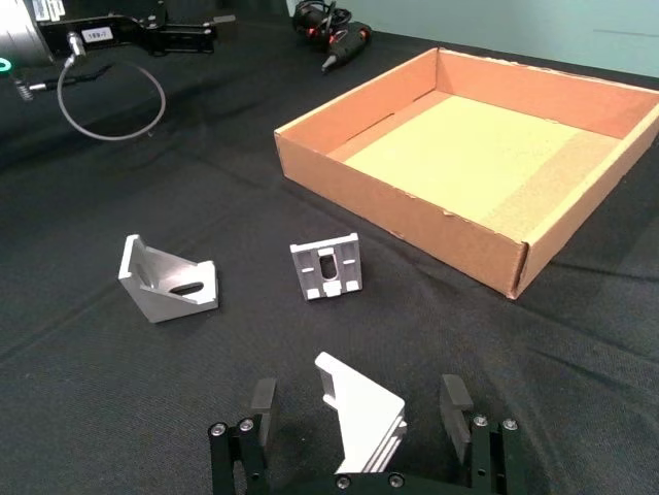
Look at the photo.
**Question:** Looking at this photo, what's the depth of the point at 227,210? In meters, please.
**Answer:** 0.304 meters.

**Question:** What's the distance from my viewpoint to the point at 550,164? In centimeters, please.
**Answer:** 29.9 centimeters.

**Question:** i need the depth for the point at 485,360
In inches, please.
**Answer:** 7.6 inches.

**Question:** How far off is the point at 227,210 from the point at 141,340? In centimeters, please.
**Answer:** 11.6 centimeters.

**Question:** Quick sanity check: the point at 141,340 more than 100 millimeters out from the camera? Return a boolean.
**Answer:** True

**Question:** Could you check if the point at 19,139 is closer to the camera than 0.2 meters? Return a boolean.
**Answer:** False

